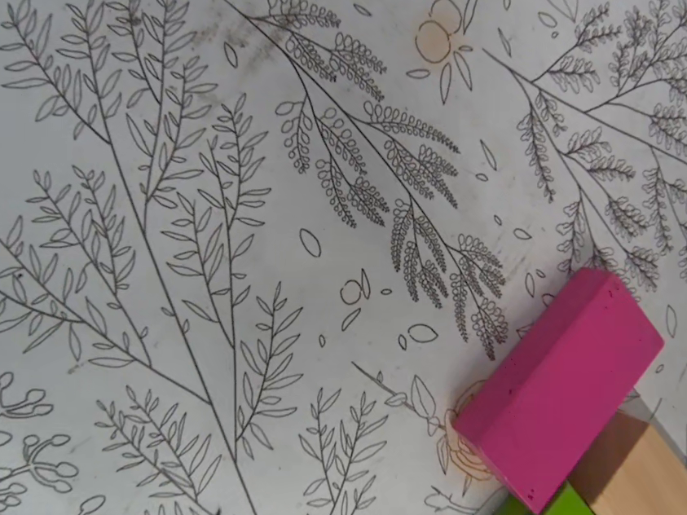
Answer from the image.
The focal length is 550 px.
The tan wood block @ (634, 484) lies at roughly 6 inches from the camera.
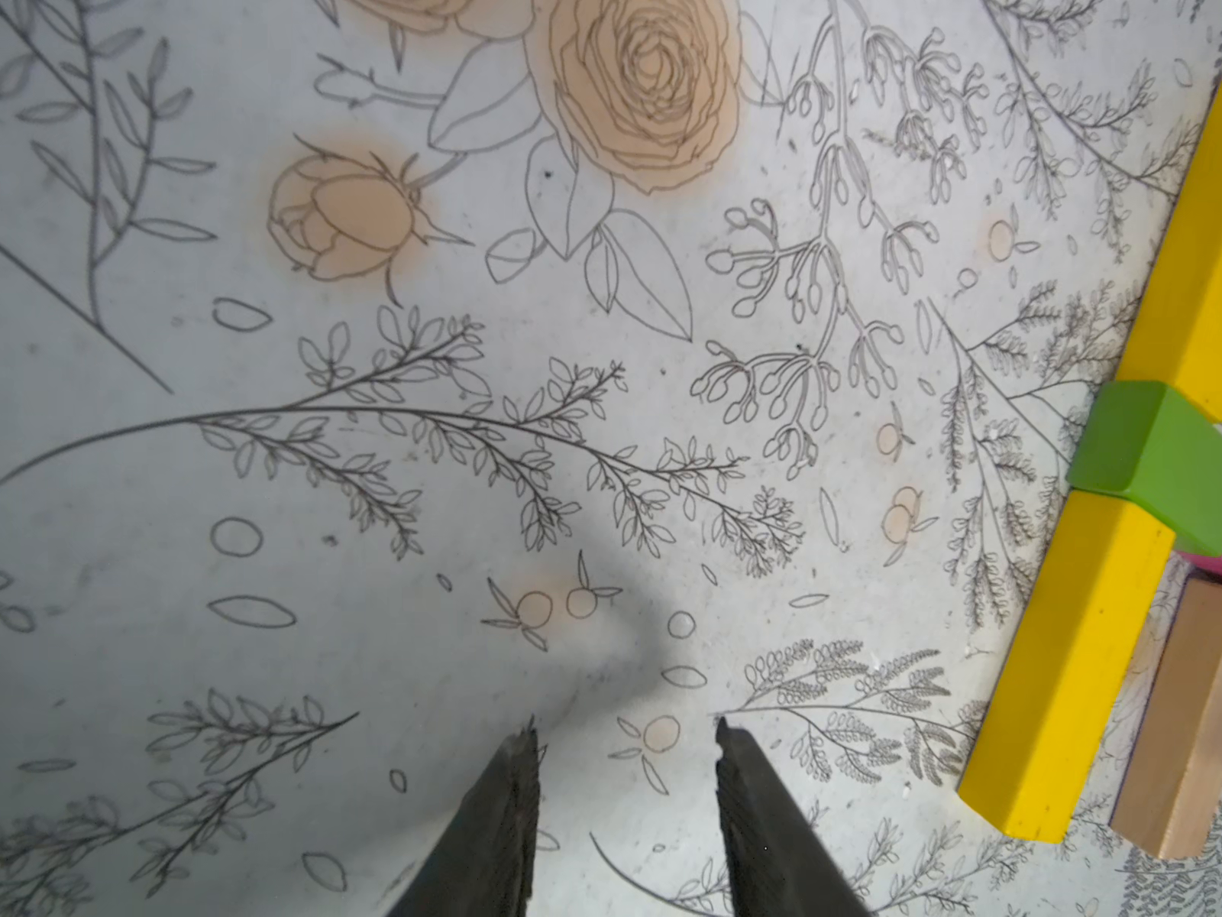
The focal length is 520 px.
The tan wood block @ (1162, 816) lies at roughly 7 inches from the camera.
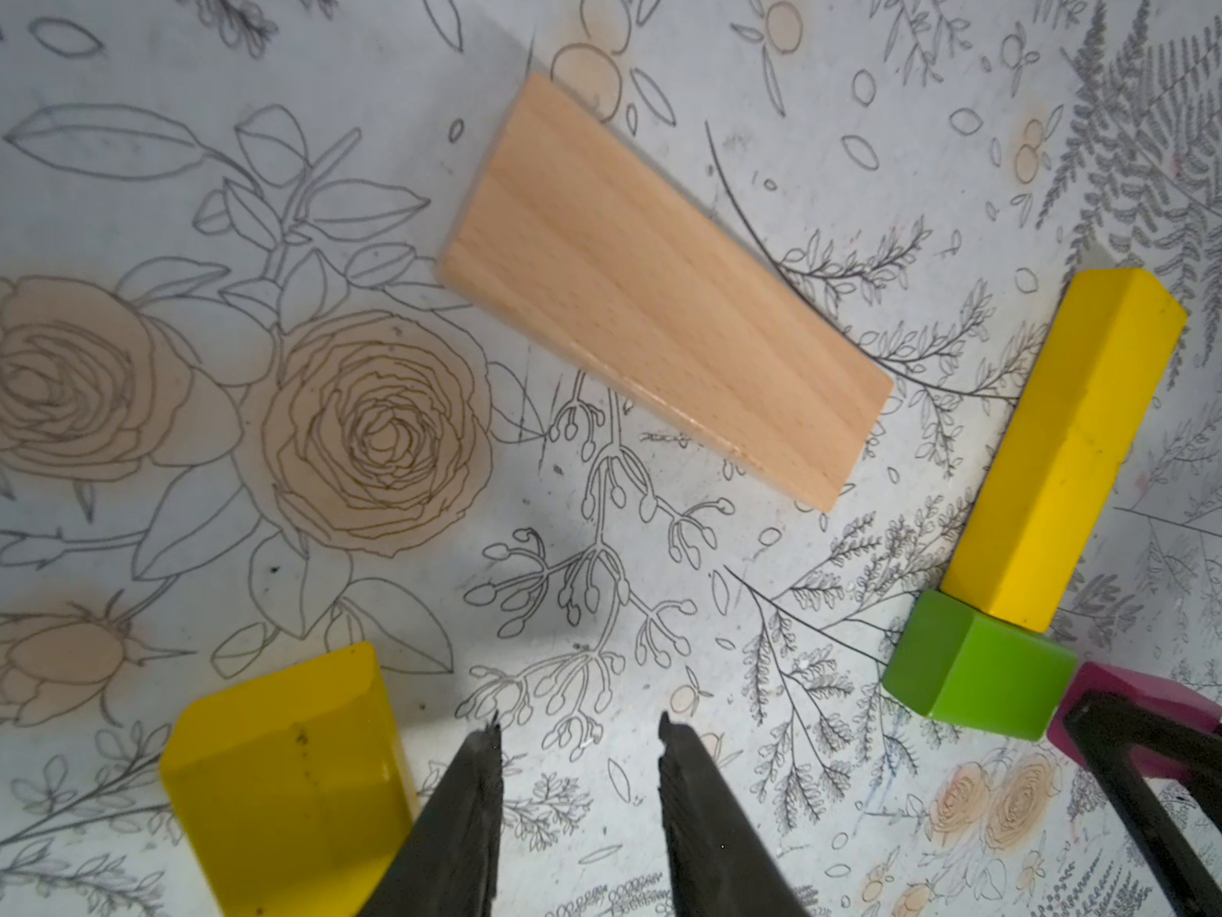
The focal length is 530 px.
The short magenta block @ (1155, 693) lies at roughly 7 inches from the camera.
